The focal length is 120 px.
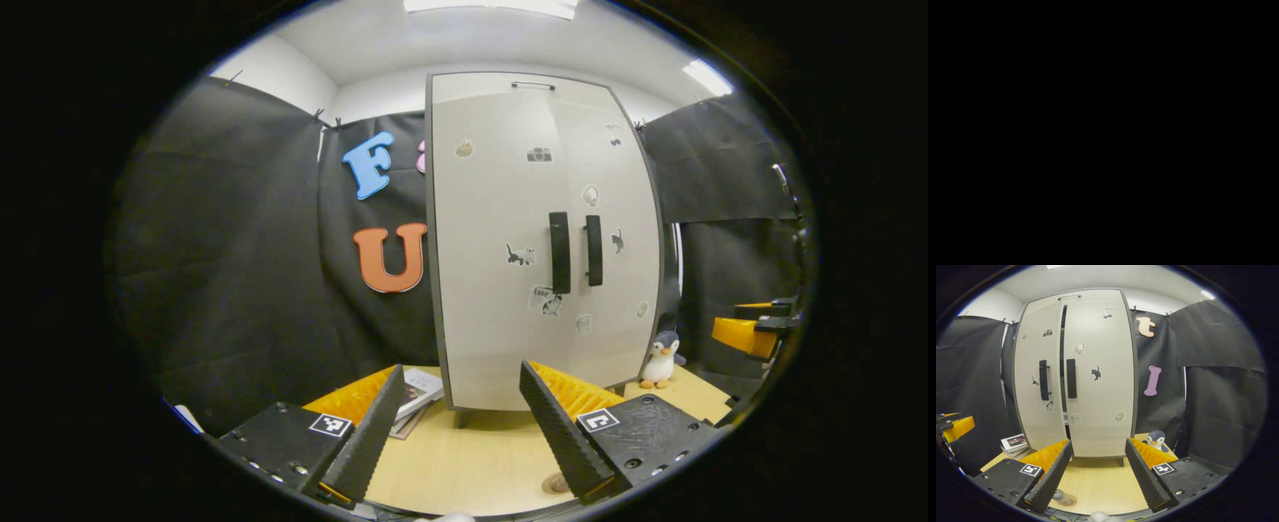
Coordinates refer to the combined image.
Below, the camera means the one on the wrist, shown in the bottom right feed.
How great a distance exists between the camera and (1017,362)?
1.098 feet

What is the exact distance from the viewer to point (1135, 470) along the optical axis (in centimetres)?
9.1

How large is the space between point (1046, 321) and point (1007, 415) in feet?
3.650

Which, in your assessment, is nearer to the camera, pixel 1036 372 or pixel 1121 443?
pixel 1036 372

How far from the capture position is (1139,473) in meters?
0.080

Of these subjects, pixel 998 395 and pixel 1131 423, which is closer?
pixel 1131 423

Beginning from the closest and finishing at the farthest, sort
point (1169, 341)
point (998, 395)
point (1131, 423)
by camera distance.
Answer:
point (1131, 423) → point (998, 395) → point (1169, 341)

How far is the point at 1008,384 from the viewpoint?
2.617 feet

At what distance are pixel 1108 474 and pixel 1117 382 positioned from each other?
515mm

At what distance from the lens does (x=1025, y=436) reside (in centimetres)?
40.6

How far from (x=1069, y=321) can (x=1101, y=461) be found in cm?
80.2

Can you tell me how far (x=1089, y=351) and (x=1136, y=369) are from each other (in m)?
0.183

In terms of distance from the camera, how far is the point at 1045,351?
0.319 meters

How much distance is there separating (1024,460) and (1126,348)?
430mm

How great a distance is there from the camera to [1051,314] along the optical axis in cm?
29.0

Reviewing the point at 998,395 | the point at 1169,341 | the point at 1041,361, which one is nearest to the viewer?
the point at 1041,361

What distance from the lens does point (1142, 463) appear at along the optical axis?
0.083 metres

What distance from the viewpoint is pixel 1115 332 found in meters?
0.361

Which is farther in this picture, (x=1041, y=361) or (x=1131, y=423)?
(x=1131, y=423)

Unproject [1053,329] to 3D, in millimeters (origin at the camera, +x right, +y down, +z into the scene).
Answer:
(-178, -253, 302)

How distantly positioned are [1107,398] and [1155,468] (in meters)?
0.342

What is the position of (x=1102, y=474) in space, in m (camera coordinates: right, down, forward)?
(-0.011, 0.470, 0.447)

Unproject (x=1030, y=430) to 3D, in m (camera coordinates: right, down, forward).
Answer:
(-0.333, 0.184, 0.394)
